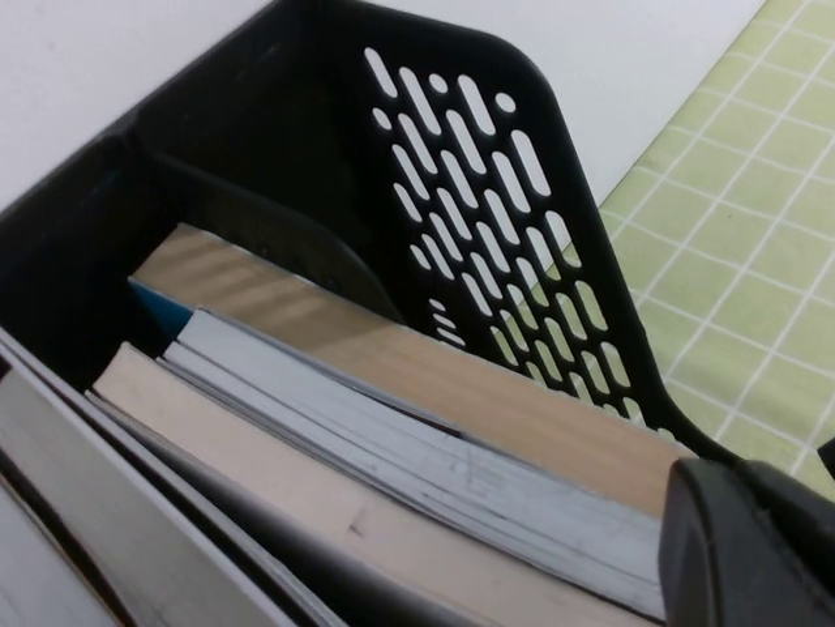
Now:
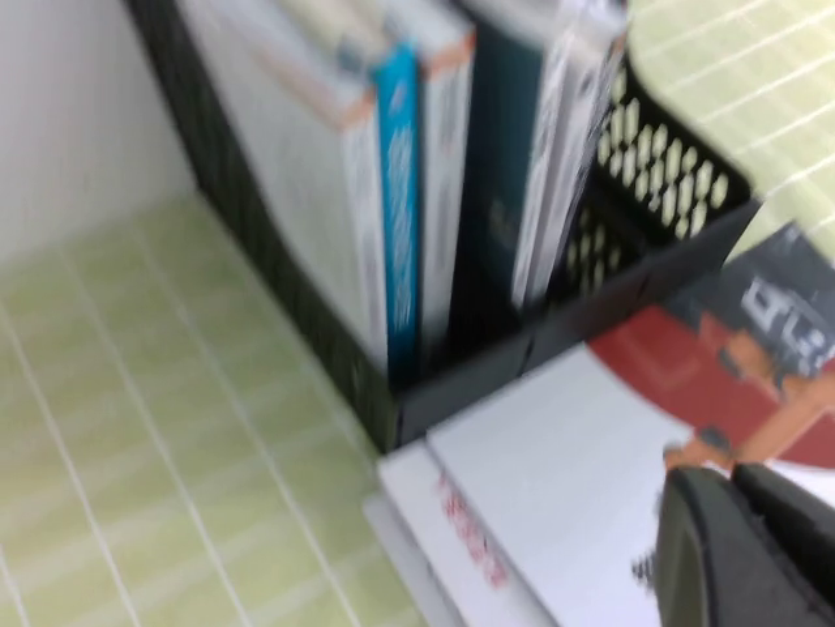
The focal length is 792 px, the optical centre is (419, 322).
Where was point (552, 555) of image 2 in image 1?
out of view
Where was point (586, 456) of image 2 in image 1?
out of view
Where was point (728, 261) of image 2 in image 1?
out of view
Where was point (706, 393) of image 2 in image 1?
out of view
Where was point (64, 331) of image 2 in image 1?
out of view
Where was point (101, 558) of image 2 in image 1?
out of view
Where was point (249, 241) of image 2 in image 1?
out of view
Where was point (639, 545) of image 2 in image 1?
out of view
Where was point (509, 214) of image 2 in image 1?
out of view
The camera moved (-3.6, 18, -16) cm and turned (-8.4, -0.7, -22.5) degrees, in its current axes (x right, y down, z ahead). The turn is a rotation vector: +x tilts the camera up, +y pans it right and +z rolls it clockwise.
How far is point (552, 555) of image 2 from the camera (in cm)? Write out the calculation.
Match in image 1: out of view, so can't triangulate
Estimated depth ≈ 41.5 cm
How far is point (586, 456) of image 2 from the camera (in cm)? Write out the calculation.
Match in image 1: out of view, so can't triangulate
Estimated depth ≈ 44.7 cm
